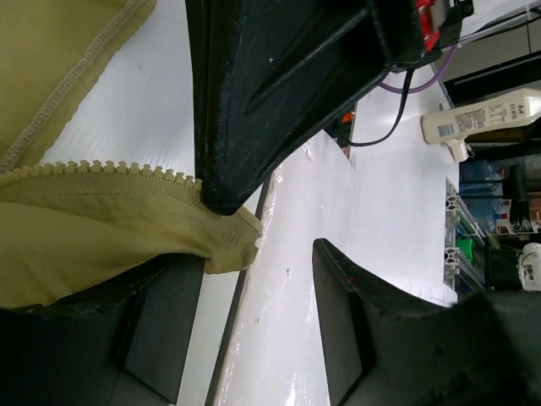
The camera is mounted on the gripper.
### Please verify whether the lens is less than 0.3 m from the spot at pixel 63,118. Return JSON.
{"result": true}

### Depth-wise, how much farther is the spot at pixel 491,41 than the spot at pixel 229,79 (m)? Return JSON.
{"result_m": 2.623}

### camera to the spot at pixel 229,71 distance pls
(in m) Return JSON.
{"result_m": 0.095}

### Which is farther from the spot the photo was taken from, the spot at pixel 146,97 or the spot at pixel 373,26? Return JSON.
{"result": "spot at pixel 146,97"}

### The spot at pixel 103,290 — depth (m)? Return JSON.
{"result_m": 0.084}

